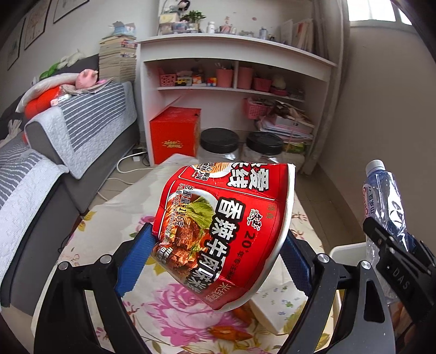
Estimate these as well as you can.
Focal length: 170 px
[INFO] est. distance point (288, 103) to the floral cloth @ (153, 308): 49.5 inches
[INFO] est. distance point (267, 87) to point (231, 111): 13.6 inches
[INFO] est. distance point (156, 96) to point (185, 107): 11.2 inches
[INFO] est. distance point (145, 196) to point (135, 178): 20.4 inches
